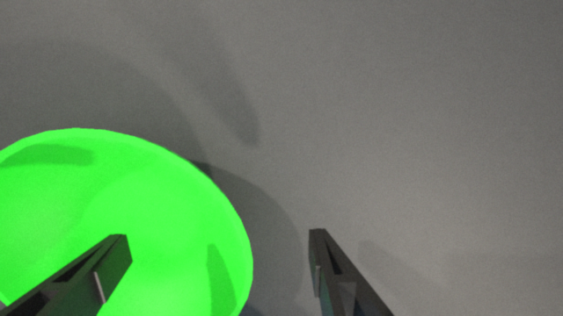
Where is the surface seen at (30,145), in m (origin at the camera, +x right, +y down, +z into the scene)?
(-0.098, -0.005, 0.113)

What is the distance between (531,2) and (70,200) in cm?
23.8

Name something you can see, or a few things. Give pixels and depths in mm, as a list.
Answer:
- bowl [131,197]: 155 mm

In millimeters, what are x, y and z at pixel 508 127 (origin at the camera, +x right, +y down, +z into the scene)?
(113, -15, 145)

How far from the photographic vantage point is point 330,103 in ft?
0.461

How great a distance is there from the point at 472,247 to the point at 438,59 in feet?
0.369

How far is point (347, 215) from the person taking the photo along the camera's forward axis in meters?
0.163

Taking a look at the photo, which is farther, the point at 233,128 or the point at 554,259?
the point at 554,259

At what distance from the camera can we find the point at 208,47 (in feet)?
0.433

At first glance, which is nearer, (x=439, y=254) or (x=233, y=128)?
(x=233, y=128)

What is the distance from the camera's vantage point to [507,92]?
138 mm

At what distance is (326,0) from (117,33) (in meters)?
0.094

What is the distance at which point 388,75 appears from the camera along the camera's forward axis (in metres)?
0.136

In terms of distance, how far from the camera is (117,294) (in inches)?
6.66

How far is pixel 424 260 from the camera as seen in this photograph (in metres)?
0.174

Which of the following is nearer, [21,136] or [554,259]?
[21,136]

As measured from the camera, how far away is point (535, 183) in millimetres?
155

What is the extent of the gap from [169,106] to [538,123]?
182mm
